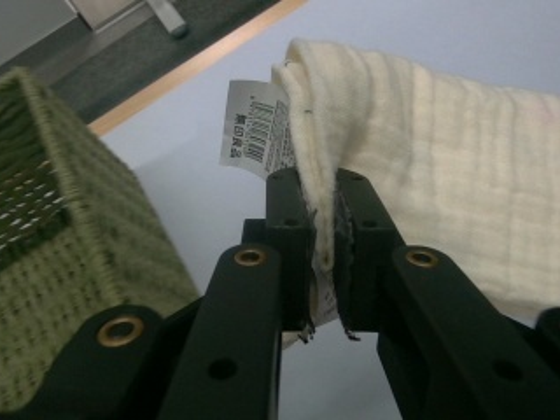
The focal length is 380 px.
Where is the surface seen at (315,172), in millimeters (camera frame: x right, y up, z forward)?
(10, 11, 108)

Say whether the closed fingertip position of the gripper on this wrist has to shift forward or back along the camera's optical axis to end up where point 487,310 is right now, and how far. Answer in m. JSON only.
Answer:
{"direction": "back", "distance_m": 0.050}

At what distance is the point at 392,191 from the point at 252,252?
2.80 inches

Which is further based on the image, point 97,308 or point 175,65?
point 175,65

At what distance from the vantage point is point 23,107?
0.23m

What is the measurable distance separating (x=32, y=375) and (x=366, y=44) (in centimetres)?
35.8

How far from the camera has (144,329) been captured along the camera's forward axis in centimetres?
6.1

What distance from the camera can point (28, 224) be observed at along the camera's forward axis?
0.31 metres

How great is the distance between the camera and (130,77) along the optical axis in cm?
136.3

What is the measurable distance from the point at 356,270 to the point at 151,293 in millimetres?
129

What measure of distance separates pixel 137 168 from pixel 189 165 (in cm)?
4.7

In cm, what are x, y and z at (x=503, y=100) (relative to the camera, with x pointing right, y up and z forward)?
(8.6, 4.2, 14.4)

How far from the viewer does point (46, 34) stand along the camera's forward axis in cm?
139.4

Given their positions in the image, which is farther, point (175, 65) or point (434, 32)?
point (175, 65)

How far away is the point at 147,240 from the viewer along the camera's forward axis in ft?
0.76

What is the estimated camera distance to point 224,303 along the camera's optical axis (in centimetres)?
6.4

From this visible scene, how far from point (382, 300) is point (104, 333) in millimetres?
54

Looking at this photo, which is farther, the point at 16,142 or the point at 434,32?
the point at 434,32

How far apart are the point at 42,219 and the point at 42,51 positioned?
4.682 feet

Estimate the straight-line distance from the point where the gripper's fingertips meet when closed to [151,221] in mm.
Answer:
187

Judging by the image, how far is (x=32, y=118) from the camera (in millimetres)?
243

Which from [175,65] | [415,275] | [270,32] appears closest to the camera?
[415,275]

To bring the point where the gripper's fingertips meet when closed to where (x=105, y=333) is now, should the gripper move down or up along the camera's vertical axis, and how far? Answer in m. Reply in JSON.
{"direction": "down", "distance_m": 0.018}

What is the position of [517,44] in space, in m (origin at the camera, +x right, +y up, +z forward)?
(0.184, 0.128, 0.288)

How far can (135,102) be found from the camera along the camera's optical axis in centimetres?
36.0

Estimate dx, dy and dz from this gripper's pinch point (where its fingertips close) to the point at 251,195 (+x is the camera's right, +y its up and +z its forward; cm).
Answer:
(-3.4, 1.3, 17.7)

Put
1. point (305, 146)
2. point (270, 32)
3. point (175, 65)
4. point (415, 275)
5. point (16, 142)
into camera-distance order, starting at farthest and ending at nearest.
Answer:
point (175, 65), point (270, 32), point (16, 142), point (305, 146), point (415, 275)
